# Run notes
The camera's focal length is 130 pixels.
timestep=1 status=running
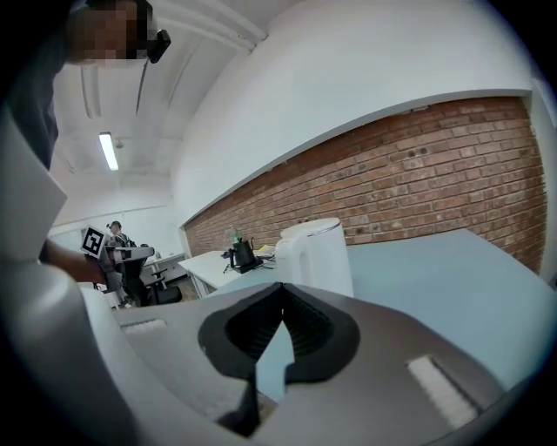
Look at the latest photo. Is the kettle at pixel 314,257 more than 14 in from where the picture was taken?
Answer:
no
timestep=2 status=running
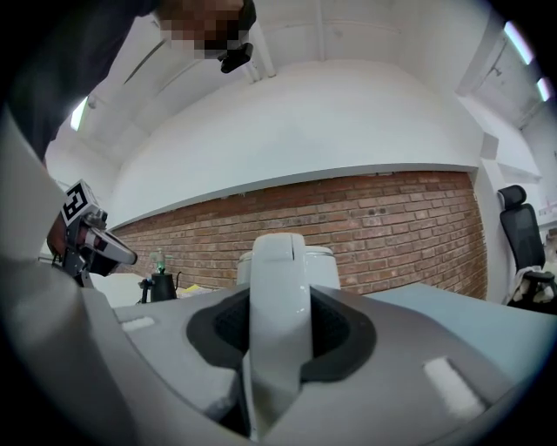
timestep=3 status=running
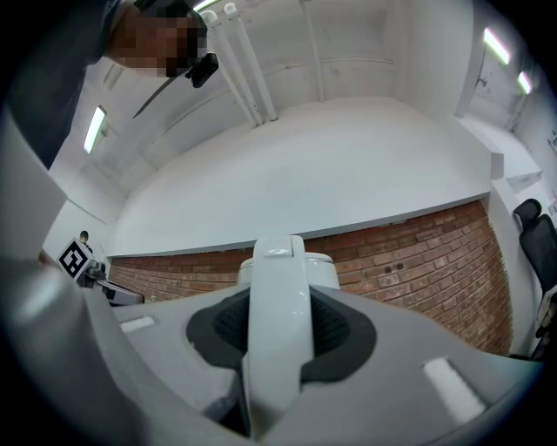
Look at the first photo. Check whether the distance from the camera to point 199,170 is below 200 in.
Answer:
yes
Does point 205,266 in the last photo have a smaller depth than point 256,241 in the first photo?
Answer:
yes
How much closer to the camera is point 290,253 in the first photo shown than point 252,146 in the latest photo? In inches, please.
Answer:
34.2 in
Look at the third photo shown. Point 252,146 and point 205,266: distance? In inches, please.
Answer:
40.7 in
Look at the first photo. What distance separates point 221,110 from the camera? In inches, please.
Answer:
43.7 in
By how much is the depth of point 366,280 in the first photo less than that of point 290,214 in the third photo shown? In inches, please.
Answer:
9.7 in
